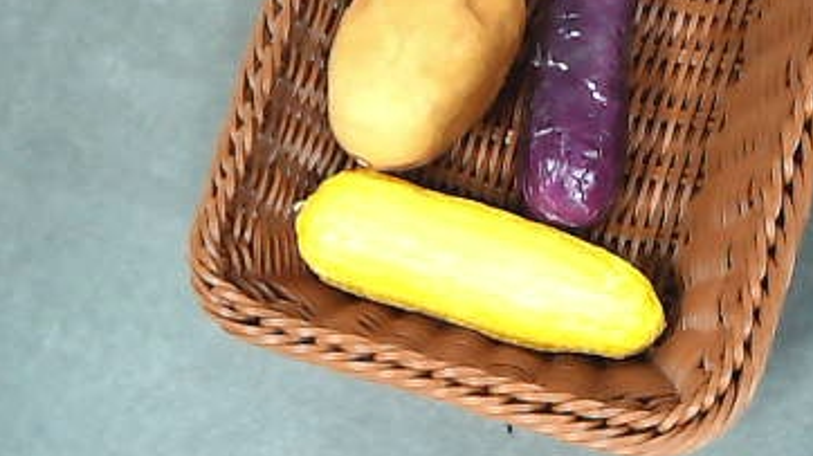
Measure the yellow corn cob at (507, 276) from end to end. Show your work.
Actual size ≈ 13.0 cm
Endpoints: (299, 211), (663, 326)
Size in the image = √((663 - 299)² + (326 - 211)²) = 382 px
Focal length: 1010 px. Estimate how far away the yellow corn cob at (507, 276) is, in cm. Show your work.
Distance from the camera = focal length × actual size / size in the image = 1010 × 13.0 / 382 = 34.4 cm
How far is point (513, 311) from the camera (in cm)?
33.6
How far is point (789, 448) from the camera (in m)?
0.359
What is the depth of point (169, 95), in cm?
42.5
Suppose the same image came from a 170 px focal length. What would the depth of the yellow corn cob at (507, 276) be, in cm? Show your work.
Distance from the camera = focal length × actual size / size in the image = 170 × 13.0 / 382 = 5.8 cm
